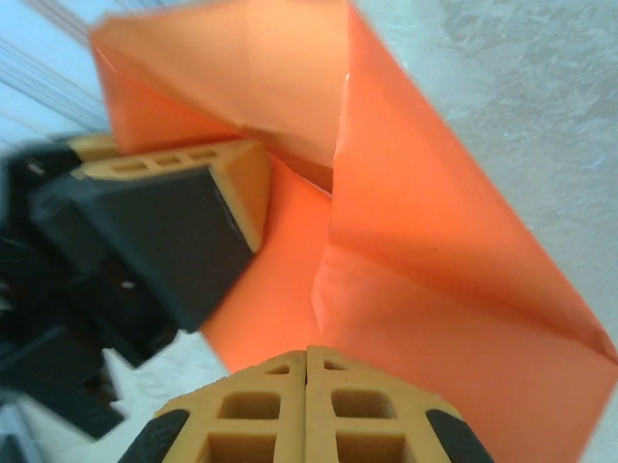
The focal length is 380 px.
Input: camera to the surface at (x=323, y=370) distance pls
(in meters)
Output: Looks like 0.079 m.
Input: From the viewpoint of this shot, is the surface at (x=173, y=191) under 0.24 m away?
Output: Yes
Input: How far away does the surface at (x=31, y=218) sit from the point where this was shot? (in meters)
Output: It's about 0.100 m away.
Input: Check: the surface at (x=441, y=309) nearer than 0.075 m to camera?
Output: No
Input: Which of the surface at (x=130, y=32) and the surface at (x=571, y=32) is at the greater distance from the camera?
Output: the surface at (x=571, y=32)
